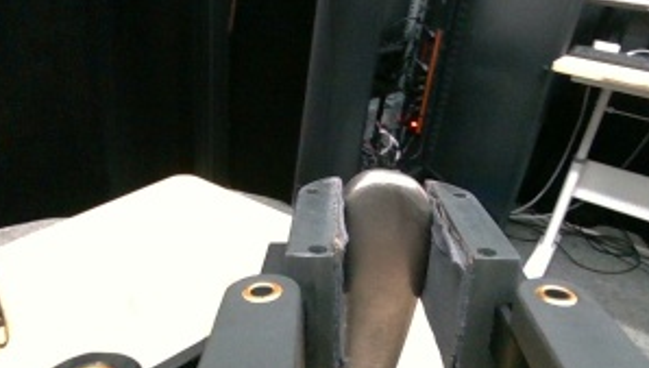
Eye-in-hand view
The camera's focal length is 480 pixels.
Operator: Depth reading at the point at (340,109)? Answer in a sentence.
Robot: I'd estimate 5.2 ft.
Operator: The point at (364,146) and the point at (312,90): which of them is farther from the lens? Tell me briefly.
Robot: The point at (364,146), by depth.
Operator: Which is further into the scene, the point at (218,221) or the point at (114,153)? Tell me briefly.
Robot: The point at (114,153), by depth.
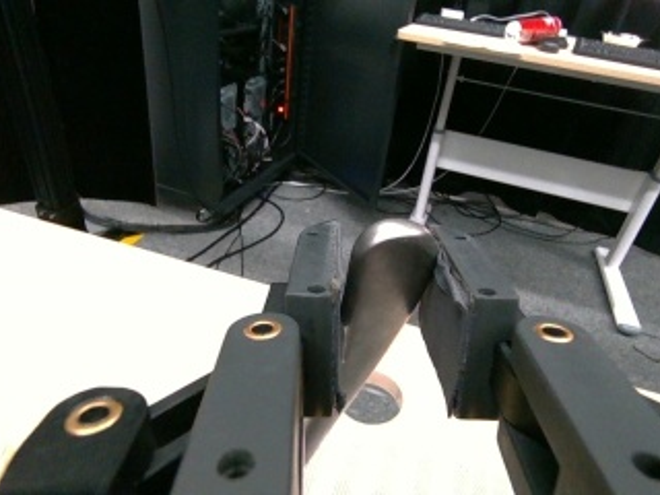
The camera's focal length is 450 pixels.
Operator: Depth reading at the point at (613,170)? Answer in a sentence.
Robot: I'd estimate 4.9 ft.
Operator: Which is further into the scene, the point at (496,298) or the point at (553,170)? Tell me briefly.
Robot: The point at (553,170), by depth.
